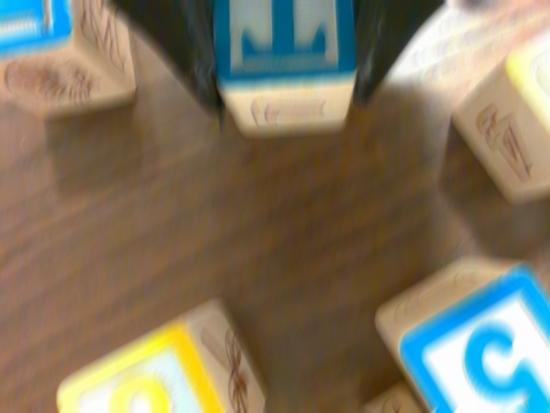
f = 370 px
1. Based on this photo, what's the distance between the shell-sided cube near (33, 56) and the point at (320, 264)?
0.086m
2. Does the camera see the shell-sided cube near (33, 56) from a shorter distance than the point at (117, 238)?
yes
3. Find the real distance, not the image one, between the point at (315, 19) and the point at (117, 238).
0.080m
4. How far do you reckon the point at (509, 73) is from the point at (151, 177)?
0.094m
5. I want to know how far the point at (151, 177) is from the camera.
0.111m
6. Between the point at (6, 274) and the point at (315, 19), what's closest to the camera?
the point at (315, 19)
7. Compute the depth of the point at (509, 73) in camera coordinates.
0.074m
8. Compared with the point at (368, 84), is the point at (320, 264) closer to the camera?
no
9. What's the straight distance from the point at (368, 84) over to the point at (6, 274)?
0.114m
